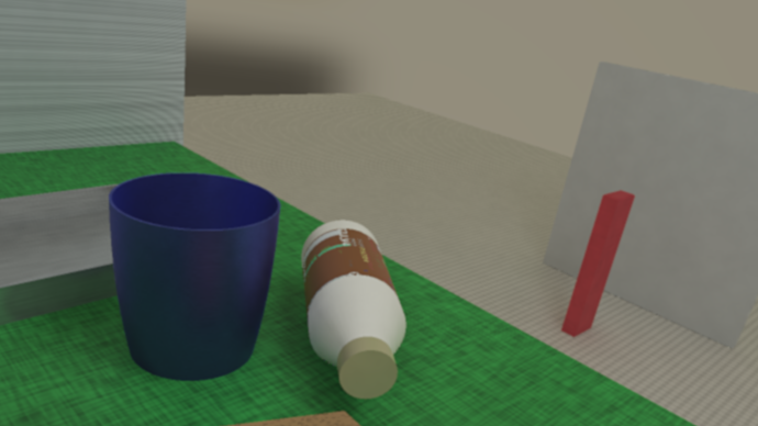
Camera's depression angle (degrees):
20 deg
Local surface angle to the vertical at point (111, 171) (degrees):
90 deg
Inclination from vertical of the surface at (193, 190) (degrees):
1 deg
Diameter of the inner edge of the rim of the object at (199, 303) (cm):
8.5 cm
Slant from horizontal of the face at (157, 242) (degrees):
89 deg
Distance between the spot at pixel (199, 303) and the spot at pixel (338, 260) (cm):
9.6 cm
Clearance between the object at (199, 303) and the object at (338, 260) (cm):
2.5 cm
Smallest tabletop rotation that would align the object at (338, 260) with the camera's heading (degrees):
12 deg
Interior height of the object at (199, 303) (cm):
8.8 cm
